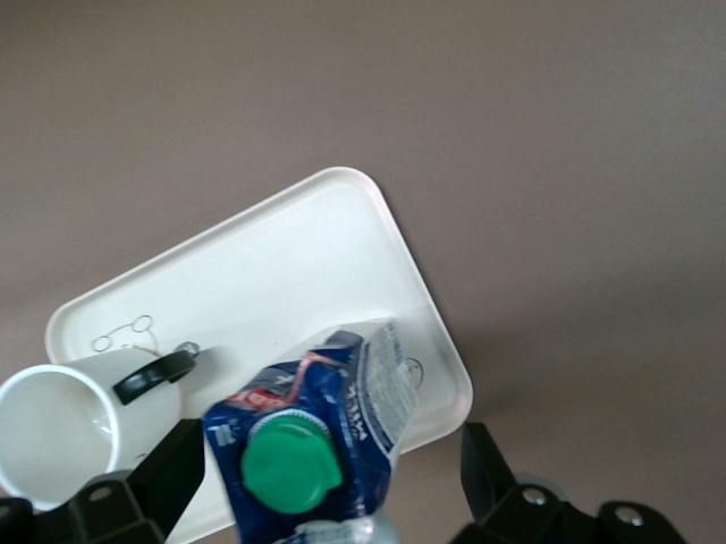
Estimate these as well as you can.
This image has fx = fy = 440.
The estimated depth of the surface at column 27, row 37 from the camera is 38.2 centimetres.
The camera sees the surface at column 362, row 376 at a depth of 19.1 centimetres.
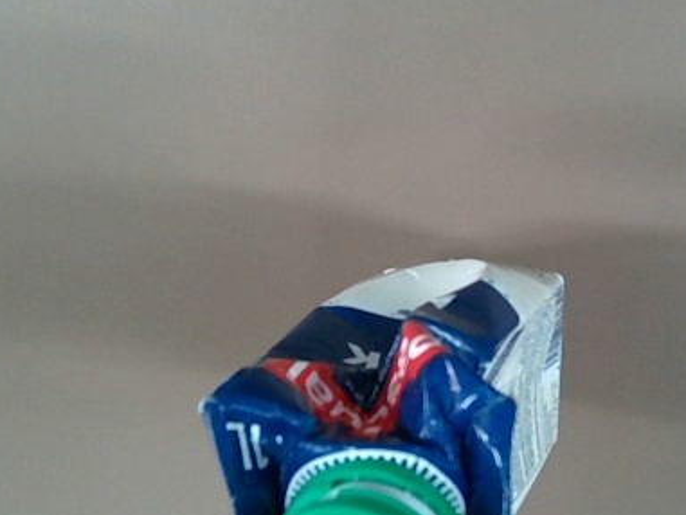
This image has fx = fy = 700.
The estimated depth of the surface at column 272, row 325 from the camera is 38.6 centimetres.
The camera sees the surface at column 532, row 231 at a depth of 33.9 centimetres.
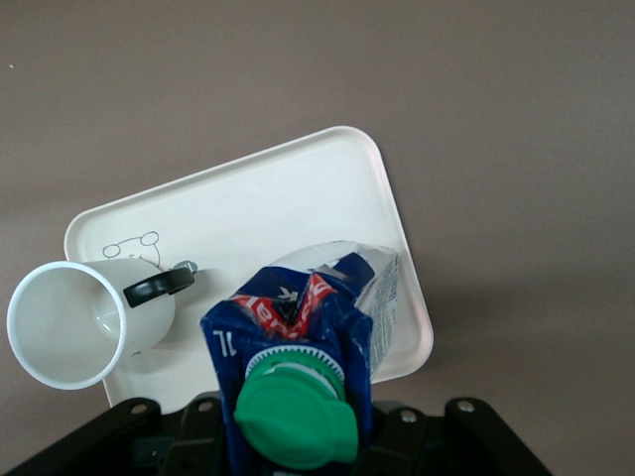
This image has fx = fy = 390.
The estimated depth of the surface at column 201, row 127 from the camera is 35.6 centimetres.
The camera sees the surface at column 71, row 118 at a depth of 37.3 centimetres.
